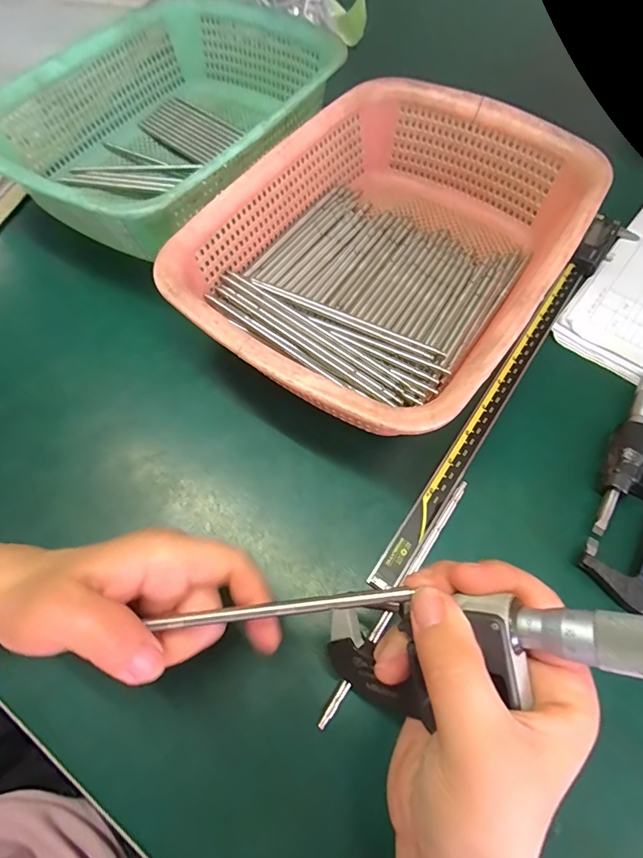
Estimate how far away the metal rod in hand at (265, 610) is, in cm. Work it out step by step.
Endpoints: (147, 627), (410, 598)
Actual span ≈ 11.1 cm
Apparent span = √((410 − 147)² + (627 − 598)²) = 265 px
Focal length ≈ 430 px
Depth = focal length × actual span ÷ apparent span = 430 × 11.1 ÷ 265 = 18.0 cm
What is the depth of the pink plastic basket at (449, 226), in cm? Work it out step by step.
Endpoints: (493, 98), (296, 396)
Actual span ≈ 26.8 cm
Apparent span = √((493 − 296)² + (396 − 98)²) = 357 px
Depth = focal length × actual span ÷ apparent span = 430 × 26.8 ÷ 357 = 32.3 cm
